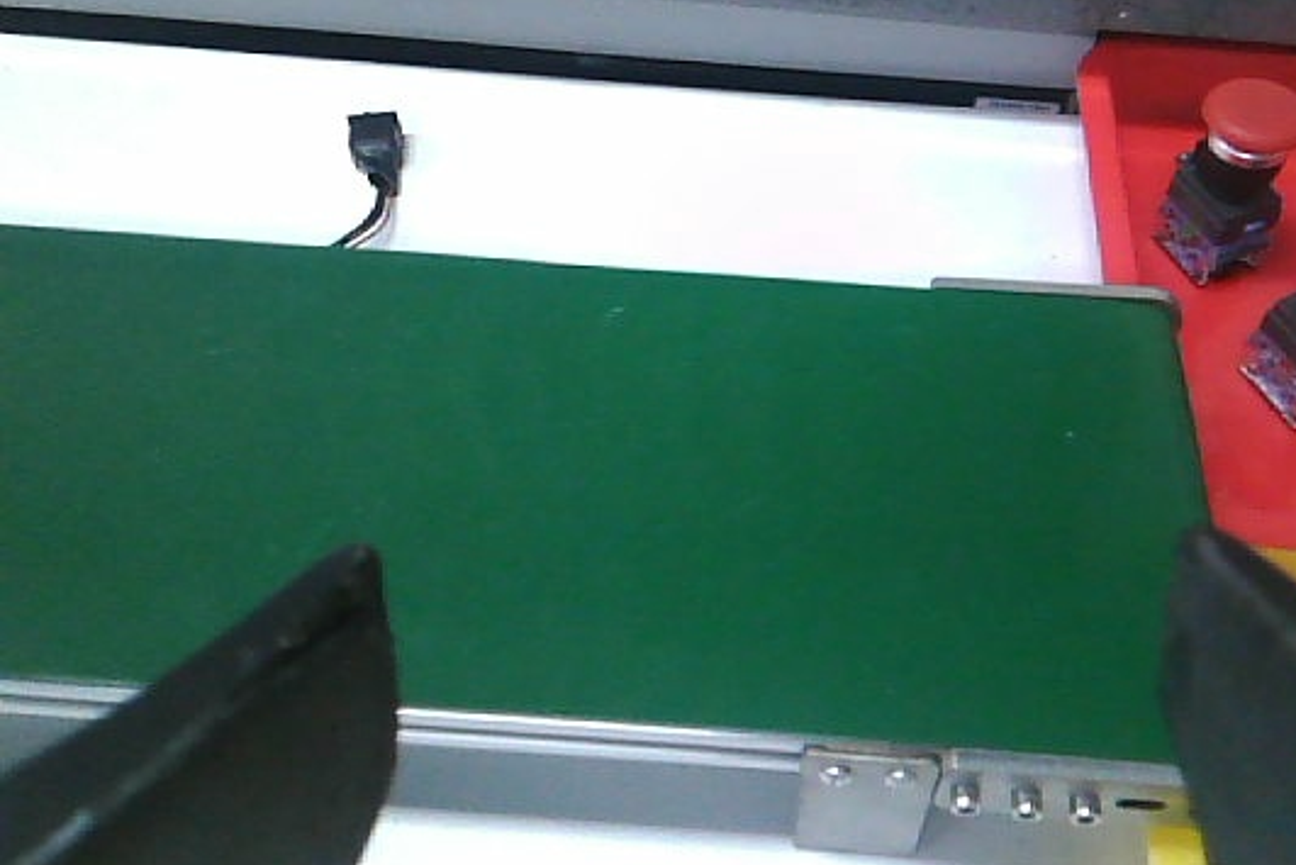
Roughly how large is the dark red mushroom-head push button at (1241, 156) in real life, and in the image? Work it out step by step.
True span ≈ 8.2 cm
Edges: (1194, 281), (1270, 81)
Span in the image = √((1270 - 1194)² + (281 - 81)²) = 214 px
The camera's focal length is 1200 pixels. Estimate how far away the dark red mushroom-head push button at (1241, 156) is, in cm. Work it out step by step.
Depth = focal length · true span / span in the image = 1200 · 8.2 / 214 = 46.0 cm
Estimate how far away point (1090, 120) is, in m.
0.496
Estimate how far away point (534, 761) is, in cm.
30.1
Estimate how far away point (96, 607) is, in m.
0.307
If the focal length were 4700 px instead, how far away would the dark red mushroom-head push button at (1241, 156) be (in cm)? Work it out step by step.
Depth = focal length · true span / span in the image = 4700 · 8.2 / 214 = 180.1 cm
